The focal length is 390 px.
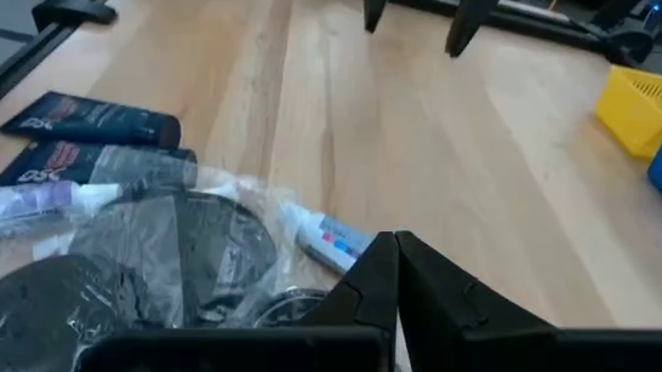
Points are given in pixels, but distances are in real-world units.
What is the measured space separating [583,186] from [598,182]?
0.97 inches

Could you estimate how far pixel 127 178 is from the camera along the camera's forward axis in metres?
0.223

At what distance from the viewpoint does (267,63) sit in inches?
15.15

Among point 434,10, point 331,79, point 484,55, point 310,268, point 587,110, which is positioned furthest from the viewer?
point 434,10

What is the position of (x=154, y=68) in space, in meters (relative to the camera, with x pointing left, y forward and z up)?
(0.150, 0.340, 0.100)

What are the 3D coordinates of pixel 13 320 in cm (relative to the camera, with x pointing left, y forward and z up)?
(12.7, 16.5, -5.4)

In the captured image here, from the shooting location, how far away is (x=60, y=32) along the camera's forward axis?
1.147ft

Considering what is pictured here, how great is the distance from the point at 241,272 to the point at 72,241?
0.082 m

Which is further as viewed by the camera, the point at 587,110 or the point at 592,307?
the point at 587,110

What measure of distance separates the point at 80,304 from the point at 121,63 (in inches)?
9.18

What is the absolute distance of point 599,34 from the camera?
65.0cm

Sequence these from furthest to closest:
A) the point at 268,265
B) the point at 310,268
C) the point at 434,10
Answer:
the point at 434,10 > the point at 310,268 > the point at 268,265

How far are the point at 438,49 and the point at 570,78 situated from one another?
0.206 m

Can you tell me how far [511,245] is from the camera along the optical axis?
0.279 metres

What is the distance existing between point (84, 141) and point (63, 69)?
10.6 cm

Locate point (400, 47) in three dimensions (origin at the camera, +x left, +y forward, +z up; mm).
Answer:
(-88, 482, 173)

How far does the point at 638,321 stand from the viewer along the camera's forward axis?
252 mm

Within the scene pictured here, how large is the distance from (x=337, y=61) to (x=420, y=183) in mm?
186

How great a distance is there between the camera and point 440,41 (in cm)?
52.6

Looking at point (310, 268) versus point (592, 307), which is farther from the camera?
point (592, 307)

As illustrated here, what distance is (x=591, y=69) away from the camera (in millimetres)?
582

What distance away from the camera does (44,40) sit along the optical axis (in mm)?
336

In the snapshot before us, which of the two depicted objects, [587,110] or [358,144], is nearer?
[358,144]
